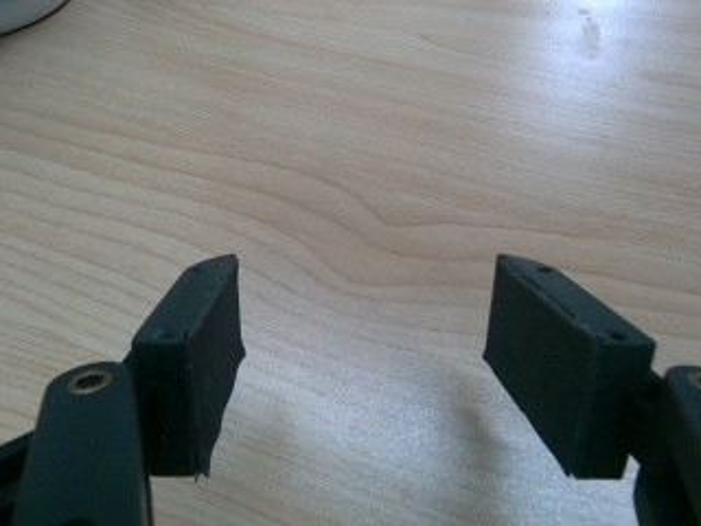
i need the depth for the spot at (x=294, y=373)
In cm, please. Roughly 12.9 centimeters.
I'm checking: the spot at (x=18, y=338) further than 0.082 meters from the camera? Yes.
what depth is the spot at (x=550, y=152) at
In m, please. Roughly 0.174 meters.
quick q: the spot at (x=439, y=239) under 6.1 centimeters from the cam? No.
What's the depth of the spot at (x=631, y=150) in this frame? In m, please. Roughly 0.173 meters.
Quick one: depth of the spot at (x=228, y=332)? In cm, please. Roughly 8.8 centimeters.
